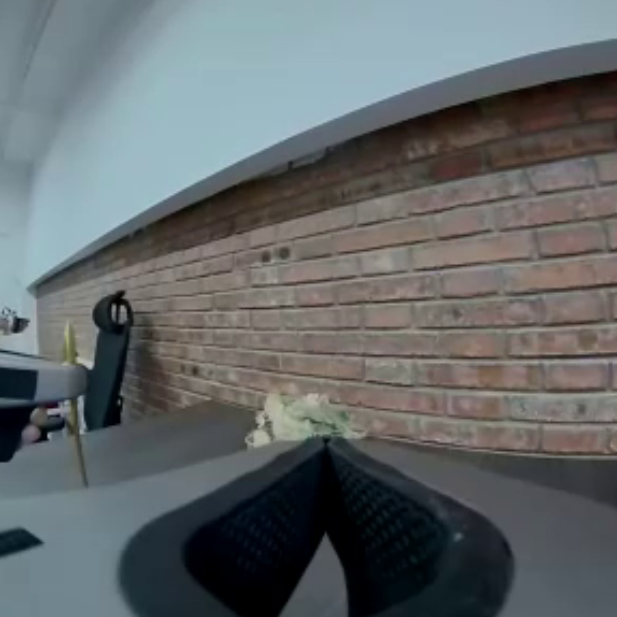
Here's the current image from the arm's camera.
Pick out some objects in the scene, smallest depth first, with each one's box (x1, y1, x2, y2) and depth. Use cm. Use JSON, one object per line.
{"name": "crumpled cream cloth", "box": [245, 393, 363, 449], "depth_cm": 55.3}
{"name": "black office chair", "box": [84, 292, 133, 430], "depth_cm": 114.9}

